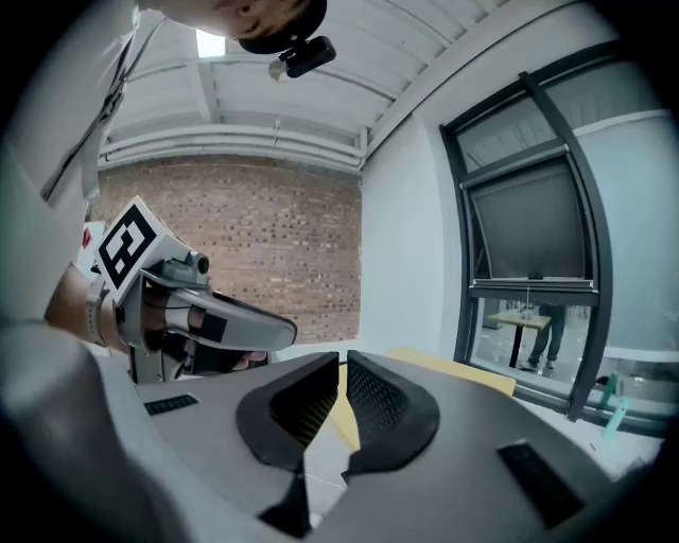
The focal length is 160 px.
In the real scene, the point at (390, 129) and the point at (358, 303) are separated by 2.119 metres, point to point.
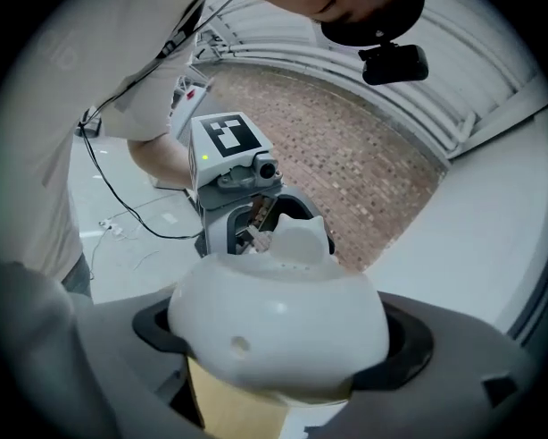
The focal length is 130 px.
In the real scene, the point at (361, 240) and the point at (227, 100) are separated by 2.995 metres, point to point.
